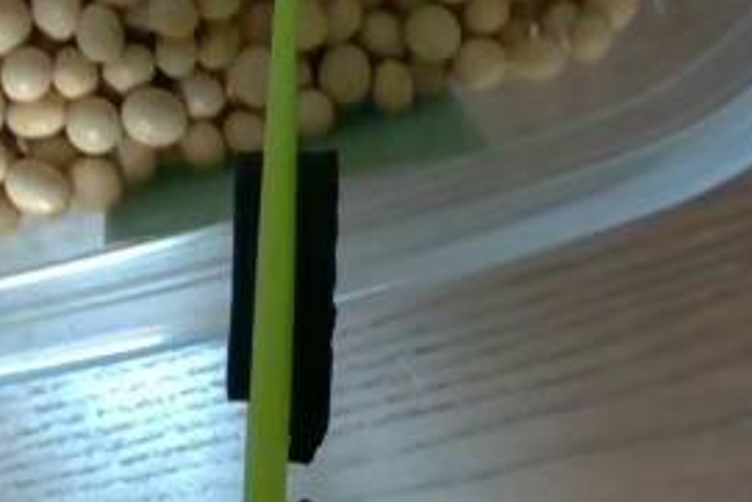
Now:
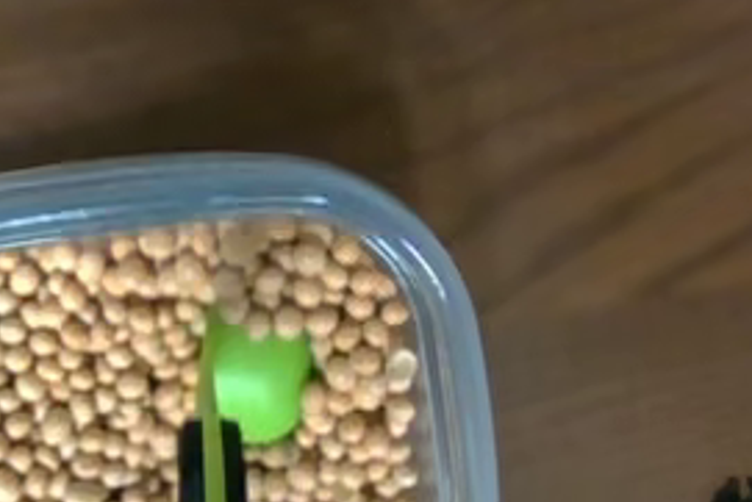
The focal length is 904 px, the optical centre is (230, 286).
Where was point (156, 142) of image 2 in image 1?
out of view
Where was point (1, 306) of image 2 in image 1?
out of view
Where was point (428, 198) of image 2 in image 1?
out of view
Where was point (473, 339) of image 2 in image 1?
out of view
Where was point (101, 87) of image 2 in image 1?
out of view
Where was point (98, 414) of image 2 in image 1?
out of view
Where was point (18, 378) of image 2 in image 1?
out of view
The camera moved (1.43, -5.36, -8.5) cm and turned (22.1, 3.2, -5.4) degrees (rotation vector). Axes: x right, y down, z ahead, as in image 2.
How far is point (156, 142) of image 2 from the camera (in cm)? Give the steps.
Same point in image 1: out of view, so can't triangulate
Estimated depth: about 23.5 cm
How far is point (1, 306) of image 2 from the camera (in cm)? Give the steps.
Same point in image 1: out of view, so can't triangulate
Estimated depth: about 19.1 cm
